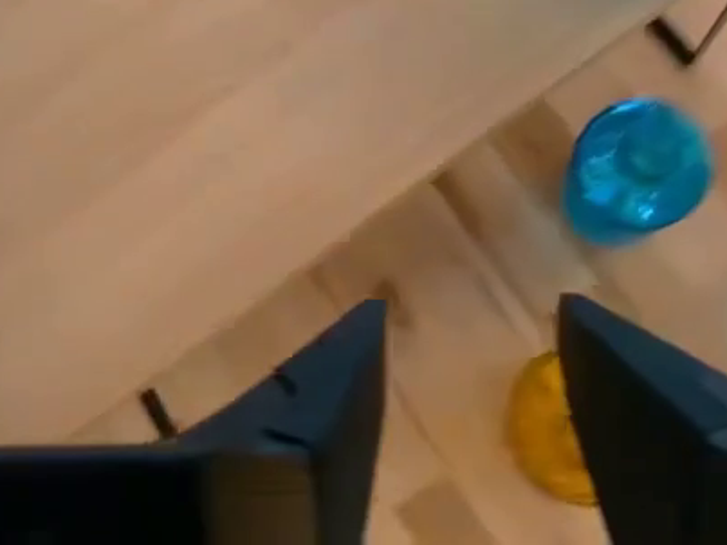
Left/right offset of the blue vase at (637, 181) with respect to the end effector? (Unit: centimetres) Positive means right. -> 8.6
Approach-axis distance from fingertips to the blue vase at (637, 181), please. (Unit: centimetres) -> 15.4
